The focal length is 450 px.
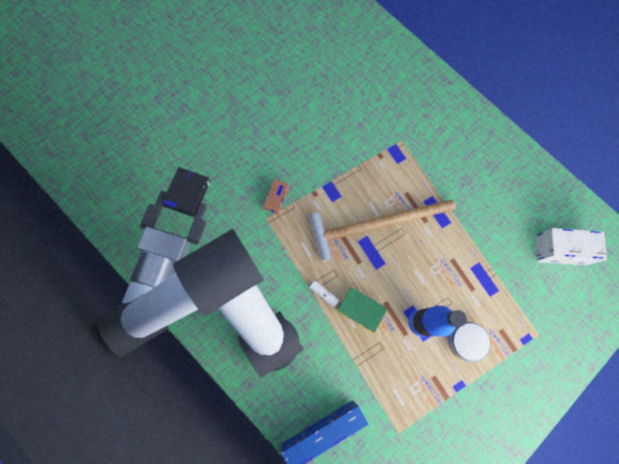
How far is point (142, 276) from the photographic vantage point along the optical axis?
0.839 meters

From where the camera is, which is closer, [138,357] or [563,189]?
[138,357]

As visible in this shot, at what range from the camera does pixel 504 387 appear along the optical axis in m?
0.988

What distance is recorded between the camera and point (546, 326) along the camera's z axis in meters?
1.023

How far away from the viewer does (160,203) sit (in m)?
0.913

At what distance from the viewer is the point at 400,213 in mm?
1046

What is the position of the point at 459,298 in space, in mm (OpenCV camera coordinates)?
(345, 152, 1028)

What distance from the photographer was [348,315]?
0.980 meters

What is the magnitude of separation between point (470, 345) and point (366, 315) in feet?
0.766

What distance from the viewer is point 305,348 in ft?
3.245

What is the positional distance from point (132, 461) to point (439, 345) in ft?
2.198

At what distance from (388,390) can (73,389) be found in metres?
0.630

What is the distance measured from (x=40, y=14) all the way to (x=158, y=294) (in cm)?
92.2

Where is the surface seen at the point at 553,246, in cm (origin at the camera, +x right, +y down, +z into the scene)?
(54.0, 3.3, 99.1)

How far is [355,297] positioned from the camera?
99.0 centimetres

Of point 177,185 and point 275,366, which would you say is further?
point 177,185
